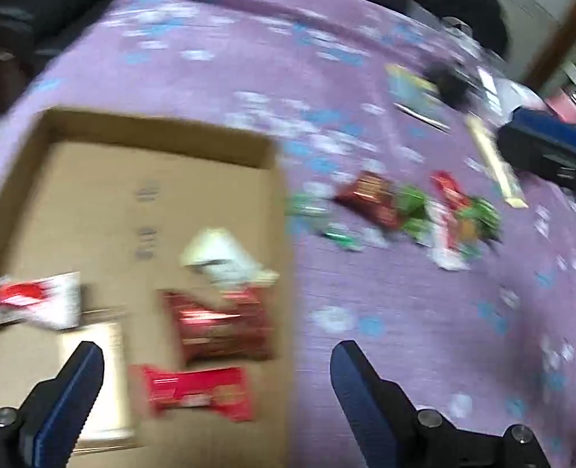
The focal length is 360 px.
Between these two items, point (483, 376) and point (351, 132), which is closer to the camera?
point (483, 376)

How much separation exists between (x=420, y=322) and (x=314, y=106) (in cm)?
24.9

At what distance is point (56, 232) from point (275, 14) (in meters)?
0.439

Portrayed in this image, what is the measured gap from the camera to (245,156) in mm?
296

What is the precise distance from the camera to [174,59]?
1.157 feet

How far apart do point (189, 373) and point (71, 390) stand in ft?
0.416

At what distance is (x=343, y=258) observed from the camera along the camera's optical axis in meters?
0.291

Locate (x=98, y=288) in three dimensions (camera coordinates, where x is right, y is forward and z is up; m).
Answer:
(-0.125, 0.209, -0.036)

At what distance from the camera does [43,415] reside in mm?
61

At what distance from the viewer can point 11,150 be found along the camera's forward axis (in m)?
0.234

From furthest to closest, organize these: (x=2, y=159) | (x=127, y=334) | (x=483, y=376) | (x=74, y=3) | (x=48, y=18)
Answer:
(x=74, y=3) → (x=48, y=18) → (x=483, y=376) → (x=2, y=159) → (x=127, y=334)

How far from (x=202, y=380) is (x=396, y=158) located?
300 mm

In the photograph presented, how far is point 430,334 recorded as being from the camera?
0.284 meters

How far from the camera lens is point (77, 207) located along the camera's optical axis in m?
0.232

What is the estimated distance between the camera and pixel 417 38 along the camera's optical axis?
52.3cm

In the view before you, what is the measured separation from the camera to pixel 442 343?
285 millimetres

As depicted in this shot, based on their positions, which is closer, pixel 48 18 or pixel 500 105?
pixel 500 105

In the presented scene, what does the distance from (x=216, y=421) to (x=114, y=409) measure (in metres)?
0.064

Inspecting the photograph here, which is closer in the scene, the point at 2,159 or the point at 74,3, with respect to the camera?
the point at 2,159

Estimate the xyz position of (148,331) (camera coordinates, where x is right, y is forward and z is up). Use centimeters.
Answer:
(-8.8, 20.8, -6.3)

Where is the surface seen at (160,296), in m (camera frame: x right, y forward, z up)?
(-0.084, 0.222, -0.041)

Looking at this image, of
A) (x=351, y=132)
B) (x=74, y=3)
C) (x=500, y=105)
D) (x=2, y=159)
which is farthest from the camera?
(x=74, y=3)

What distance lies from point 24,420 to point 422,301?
0.989 ft
